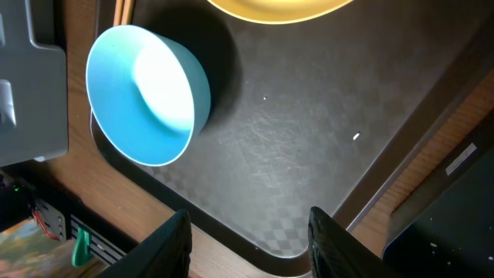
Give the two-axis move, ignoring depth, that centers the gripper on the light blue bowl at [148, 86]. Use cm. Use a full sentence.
In the plane normal to the approach direction, the tool must move to align with the light blue bowl by 10.1 centimeters to the left and 1.2 centimeters up.
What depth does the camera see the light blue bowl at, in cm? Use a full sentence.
The light blue bowl is at a depth of 26.0 centimeters.
